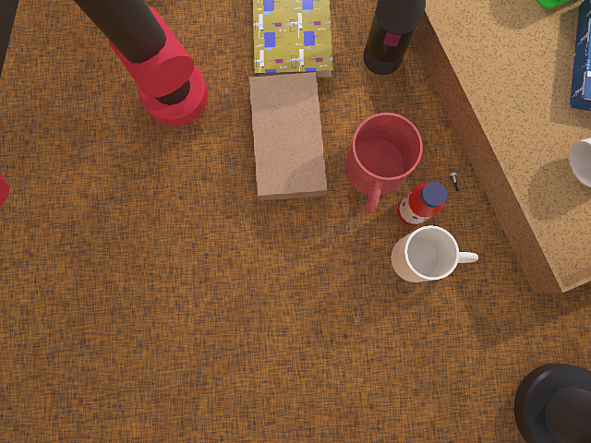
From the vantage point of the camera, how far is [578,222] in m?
0.700

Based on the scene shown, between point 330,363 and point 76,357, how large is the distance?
13.96 inches

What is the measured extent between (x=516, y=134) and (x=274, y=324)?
1.499 feet

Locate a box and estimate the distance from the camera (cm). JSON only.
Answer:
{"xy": [287, 137], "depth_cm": 68.8}

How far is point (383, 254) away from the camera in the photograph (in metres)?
0.695

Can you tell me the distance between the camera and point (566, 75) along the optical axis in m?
0.737

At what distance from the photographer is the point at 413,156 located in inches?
25.89

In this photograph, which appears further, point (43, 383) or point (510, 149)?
point (510, 149)

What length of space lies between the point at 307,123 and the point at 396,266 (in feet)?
0.783

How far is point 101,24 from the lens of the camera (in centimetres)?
48.6

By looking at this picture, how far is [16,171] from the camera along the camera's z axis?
715mm

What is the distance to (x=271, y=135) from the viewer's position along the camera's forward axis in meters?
0.689

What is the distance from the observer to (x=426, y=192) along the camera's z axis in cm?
59.0

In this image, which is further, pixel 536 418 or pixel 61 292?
pixel 61 292

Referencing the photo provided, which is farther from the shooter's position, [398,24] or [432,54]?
[432,54]

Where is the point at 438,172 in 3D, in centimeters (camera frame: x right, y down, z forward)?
(21.2, -7.3, 71.5)

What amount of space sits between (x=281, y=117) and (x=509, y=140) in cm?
34.3

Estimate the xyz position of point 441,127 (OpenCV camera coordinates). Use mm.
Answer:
(221, -142, 726)
